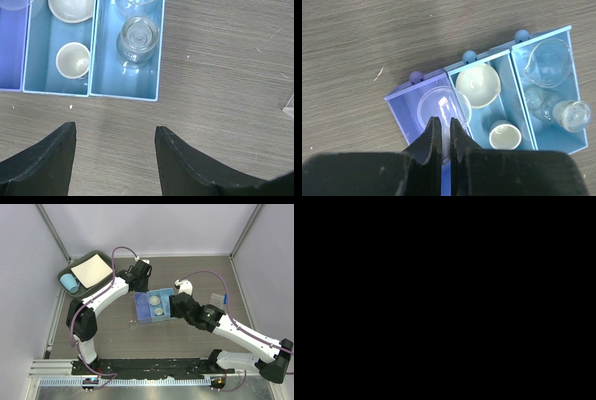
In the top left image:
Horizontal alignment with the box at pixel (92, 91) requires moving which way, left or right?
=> Left.
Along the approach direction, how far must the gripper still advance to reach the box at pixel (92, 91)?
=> 107 mm.
